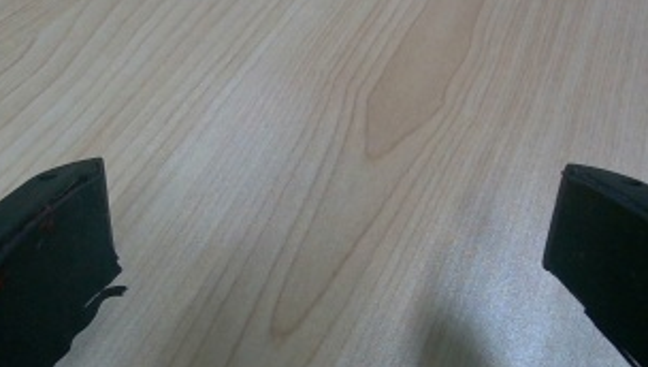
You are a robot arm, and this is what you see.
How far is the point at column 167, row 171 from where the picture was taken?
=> 13.5cm, roughly.
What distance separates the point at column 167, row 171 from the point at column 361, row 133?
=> ~6.1cm
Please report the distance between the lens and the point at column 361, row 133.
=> Looks like 14.7cm.
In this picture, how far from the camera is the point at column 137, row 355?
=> The depth is 10.8cm.
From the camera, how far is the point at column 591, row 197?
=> Somewhere near 8.2cm.
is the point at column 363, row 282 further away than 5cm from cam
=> yes
